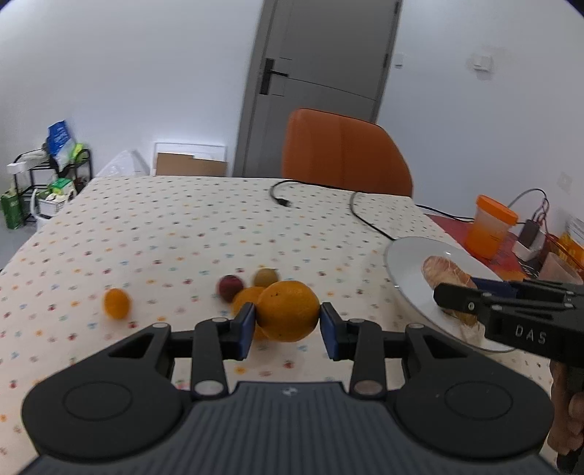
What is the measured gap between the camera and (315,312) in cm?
14.0

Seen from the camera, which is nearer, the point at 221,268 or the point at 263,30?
the point at 221,268

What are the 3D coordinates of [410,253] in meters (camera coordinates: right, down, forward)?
(0.155, 0.011, 0.328)

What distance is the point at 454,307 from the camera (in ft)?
0.52

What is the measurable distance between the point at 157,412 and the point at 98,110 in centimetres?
191.7

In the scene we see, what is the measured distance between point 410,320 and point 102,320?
292 millimetres

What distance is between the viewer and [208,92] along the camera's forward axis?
1.40m

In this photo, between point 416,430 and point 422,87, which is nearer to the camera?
point 416,430

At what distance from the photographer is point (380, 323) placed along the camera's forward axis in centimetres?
24.8

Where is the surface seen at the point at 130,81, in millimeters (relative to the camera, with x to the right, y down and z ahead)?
(-976, -992, 1225)

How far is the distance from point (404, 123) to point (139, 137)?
162.0 centimetres

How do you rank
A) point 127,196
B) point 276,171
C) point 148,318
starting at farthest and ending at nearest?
point 276,171
point 127,196
point 148,318

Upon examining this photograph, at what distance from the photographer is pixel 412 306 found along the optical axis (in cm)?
22.0

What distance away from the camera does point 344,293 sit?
0.917ft

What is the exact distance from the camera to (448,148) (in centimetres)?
106.5

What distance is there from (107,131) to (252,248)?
1689 mm

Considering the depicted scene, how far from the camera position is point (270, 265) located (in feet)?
0.98

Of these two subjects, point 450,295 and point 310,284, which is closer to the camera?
point 450,295

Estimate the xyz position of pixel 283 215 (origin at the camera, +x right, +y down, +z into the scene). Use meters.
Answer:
(-0.011, -0.043, 0.409)

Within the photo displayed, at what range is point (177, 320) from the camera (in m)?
0.21

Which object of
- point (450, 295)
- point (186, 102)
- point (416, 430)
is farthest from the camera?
point (186, 102)

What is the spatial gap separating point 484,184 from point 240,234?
1.03 metres

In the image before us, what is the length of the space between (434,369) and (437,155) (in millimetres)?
1364
